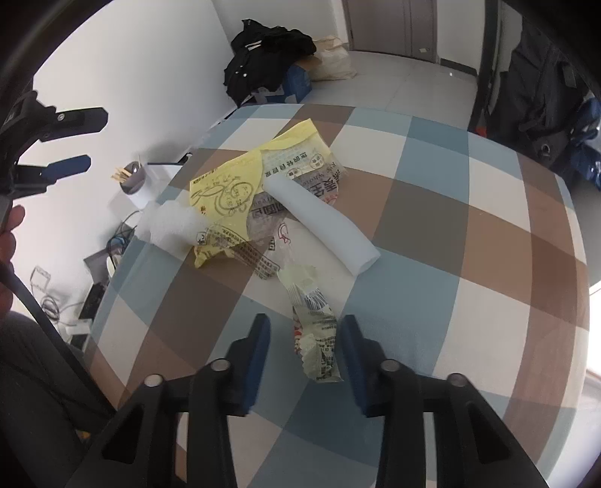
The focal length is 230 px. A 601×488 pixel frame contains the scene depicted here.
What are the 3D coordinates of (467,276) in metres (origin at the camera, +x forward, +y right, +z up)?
(0.122, 0.103, -0.010)

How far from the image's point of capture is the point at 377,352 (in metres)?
0.086

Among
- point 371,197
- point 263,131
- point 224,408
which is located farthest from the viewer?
point 263,131

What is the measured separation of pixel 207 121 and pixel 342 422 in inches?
48.43

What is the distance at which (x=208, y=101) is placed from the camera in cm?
85.2

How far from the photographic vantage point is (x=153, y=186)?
0.665 metres

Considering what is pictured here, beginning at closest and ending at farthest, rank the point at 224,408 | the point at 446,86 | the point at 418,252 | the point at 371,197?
1. the point at 224,408
2. the point at 418,252
3. the point at 371,197
4. the point at 446,86

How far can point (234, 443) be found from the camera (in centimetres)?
10.6

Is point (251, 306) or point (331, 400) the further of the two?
point (251, 306)

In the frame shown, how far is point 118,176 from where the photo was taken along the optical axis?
1.930ft

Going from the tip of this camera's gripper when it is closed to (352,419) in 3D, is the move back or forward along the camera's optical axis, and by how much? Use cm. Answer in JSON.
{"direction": "back", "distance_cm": 2.6}

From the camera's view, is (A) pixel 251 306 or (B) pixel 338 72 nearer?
(A) pixel 251 306

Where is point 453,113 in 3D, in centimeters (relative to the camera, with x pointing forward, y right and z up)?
(84.2, 77.0, 76.8)

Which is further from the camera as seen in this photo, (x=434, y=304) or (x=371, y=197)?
(x=371, y=197)

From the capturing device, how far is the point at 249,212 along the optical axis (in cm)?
17.3

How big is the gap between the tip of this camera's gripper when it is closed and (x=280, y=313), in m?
0.019

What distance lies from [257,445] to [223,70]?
1328 mm

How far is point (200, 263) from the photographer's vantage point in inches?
6.17

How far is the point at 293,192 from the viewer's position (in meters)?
0.160

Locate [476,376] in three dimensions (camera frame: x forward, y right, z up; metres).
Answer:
(0.095, 0.099, -0.068)

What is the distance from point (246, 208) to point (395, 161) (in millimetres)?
129

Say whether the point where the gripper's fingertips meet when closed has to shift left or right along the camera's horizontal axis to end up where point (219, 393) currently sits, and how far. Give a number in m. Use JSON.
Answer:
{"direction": "left", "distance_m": 0.029}

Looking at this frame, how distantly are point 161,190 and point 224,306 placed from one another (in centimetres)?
81.4

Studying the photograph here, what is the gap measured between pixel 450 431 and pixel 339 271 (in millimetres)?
109

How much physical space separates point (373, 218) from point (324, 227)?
0.036 metres

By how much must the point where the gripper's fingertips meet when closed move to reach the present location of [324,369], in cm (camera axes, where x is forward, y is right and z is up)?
(-2.6, 0.8, -1.6)

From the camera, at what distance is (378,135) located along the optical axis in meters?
0.190
